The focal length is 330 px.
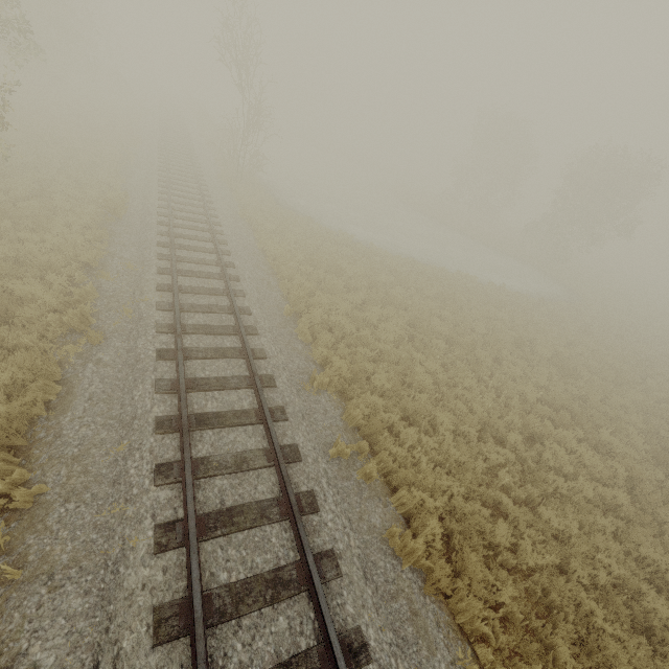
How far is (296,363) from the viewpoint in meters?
9.00

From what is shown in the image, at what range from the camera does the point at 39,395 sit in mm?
6031

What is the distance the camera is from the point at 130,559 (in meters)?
4.43

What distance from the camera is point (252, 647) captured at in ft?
13.4

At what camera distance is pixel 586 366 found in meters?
15.6

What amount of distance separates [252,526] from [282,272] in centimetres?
999

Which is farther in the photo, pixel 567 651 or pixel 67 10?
pixel 67 10

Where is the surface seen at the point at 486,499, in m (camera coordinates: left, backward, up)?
(-3.61, -7.94, -3.91)

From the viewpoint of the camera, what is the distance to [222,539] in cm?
492

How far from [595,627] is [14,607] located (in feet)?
28.3

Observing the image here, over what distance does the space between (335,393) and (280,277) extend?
6.42 m

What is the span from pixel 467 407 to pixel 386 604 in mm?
6497

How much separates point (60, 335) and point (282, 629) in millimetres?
7589

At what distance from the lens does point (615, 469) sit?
9.67 m

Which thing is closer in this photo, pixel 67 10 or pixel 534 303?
pixel 534 303

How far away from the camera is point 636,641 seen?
6.01 metres

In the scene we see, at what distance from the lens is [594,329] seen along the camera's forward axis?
20359 millimetres

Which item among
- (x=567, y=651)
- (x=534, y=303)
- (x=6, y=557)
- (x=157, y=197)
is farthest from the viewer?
(x=534, y=303)

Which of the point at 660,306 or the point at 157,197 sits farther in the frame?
the point at 660,306

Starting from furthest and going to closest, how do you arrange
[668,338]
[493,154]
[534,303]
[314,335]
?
1. [493,154]
2. [668,338]
3. [534,303]
4. [314,335]

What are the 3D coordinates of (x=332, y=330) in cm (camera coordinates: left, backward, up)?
(5, -1152, 13)
